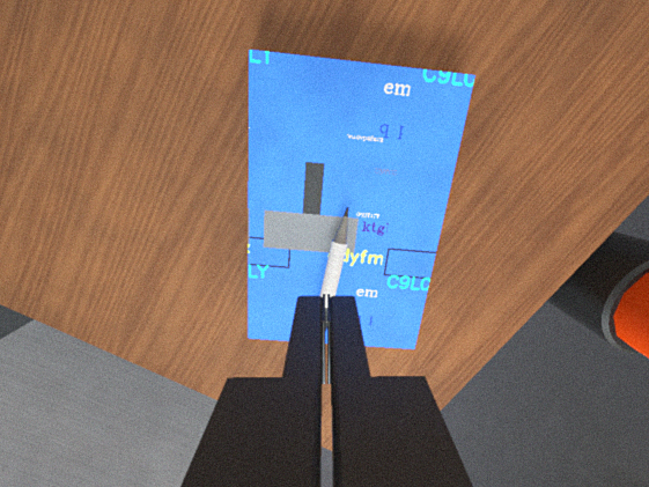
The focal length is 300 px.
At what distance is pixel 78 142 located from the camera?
206mm

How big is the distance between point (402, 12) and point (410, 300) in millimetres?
185

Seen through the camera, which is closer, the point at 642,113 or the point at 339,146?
the point at 339,146

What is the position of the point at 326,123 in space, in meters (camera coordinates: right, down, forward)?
(0.001, -0.070, 0.177)

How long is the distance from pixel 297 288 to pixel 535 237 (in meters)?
0.187

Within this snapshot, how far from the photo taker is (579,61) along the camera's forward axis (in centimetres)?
19.2

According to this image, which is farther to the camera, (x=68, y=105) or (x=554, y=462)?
(x=554, y=462)

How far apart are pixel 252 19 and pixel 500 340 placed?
30.6 cm

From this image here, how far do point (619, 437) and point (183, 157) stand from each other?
1.805m

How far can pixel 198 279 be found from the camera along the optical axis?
0.236 meters

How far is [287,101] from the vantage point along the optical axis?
0.569 ft

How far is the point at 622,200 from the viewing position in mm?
219

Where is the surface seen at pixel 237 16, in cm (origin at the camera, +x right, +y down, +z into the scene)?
(-5.3, -13.7, 18.5)

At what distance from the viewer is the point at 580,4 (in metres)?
0.183

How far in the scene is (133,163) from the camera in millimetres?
210

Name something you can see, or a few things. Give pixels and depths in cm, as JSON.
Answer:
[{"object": "book", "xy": [356, 164], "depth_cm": 18.4}, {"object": "pen", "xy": [334, 262], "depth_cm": 19.2}]

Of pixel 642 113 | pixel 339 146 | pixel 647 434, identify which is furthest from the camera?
pixel 647 434

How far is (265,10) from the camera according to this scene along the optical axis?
0.184m
